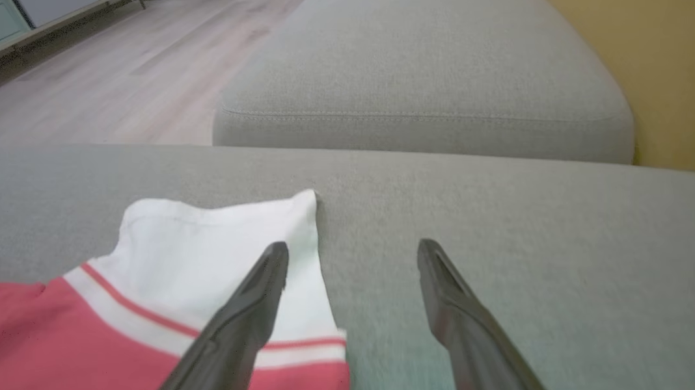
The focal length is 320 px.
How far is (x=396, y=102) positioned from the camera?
397 mm

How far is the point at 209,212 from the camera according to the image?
0.689ft

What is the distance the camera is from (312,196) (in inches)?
8.21

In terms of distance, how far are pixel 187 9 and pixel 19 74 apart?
3.643 feet

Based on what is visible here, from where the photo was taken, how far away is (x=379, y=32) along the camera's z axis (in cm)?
50.3

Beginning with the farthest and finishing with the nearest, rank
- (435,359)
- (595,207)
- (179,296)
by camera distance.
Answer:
(595,207), (179,296), (435,359)

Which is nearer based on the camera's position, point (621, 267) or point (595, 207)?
point (621, 267)

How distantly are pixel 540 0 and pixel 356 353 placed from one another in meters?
0.755

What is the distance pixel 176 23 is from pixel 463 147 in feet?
7.585

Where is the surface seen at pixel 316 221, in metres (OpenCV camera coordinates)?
(-0.020, 0.017, 0.204)

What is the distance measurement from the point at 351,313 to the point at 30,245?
0.222 m

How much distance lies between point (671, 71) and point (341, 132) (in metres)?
0.380

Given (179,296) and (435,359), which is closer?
(435,359)

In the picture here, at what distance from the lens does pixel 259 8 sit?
2153mm

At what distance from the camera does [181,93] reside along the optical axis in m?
1.296

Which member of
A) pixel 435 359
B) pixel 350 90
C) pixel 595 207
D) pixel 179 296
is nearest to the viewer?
pixel 435 359

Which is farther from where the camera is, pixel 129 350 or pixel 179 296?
pixel 179 296

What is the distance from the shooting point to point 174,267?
0.571 feet

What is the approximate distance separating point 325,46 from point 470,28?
21.7 cm

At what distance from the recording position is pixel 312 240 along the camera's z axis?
0.189m

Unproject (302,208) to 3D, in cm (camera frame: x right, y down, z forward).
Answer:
(-2.8, 0.9, 20.0)

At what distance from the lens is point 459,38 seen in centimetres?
47.2

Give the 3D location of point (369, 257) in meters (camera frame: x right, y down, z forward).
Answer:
(0.013, 0.035, 0.179)
